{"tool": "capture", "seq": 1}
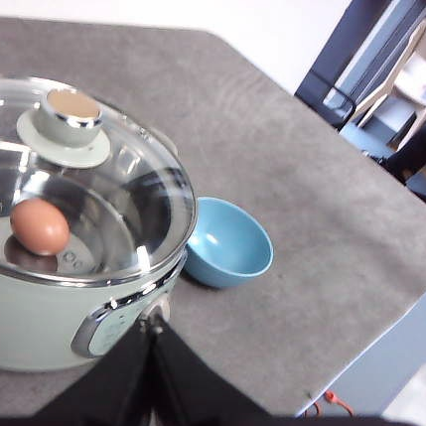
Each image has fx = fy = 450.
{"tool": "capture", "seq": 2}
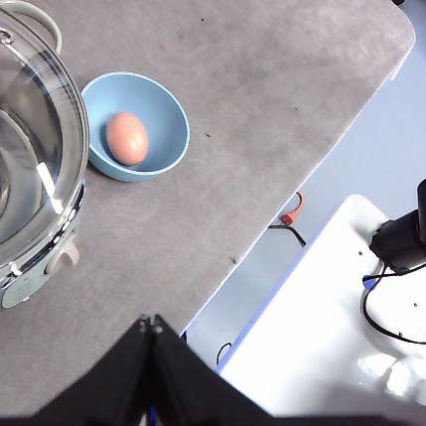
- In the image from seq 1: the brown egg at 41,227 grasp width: 0.05 metres
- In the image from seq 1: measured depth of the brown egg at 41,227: 0.38 metres
